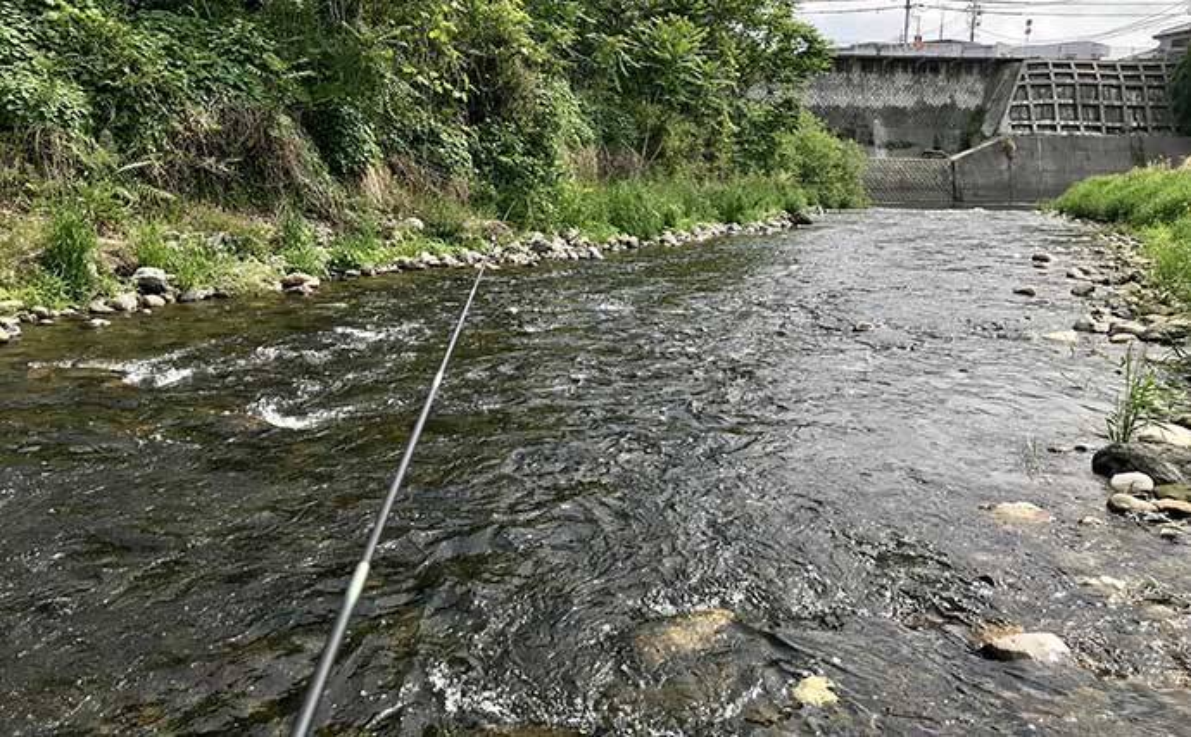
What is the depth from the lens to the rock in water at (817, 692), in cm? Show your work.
Opposite edges: (791, 694), (837, 694)
Real size across the line of sight ≈ 11.0 cm
Apparent size = 837 - 791 = 46 px
Focal length ≈ 810 px
Depth = focal length * real size / apparent size = 810 * 11.0 / 46 = 193.7 cm
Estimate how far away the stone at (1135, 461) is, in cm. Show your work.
Opposite edges: (1091, 467), (1190, 479)
Real size across the line of sight ≈ 39.7 cm
Apparent size = sqrt((1190 - 1091)^2 + (479 - 467)^2) = 100 px
Depth = focal length * real size / apparent size = 810 * 39.7 / 100 = 321.6 cm
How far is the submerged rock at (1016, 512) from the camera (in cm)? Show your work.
Opposite edges: (990, 512), (1049, 512)
Real size across the line of sight ≈ 20.5 cm
Apparent size = 1049 - 990 = 59 px
Depth = focal length * real size / apparent size = 810 * 20.5 / 59 = 281.4 cm
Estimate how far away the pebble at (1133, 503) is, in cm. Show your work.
Opposite edges: (1107, 502), (1158, 510)
Real size across the line of sight ≈ 18.3 cm
Apparent size = sqrt((1158 - 1107)^2 + (510 - 502)^2) = 52 px
Depth = focal length * real size / apparent size = 810 * 18.3 / 52 = 285.1 cm
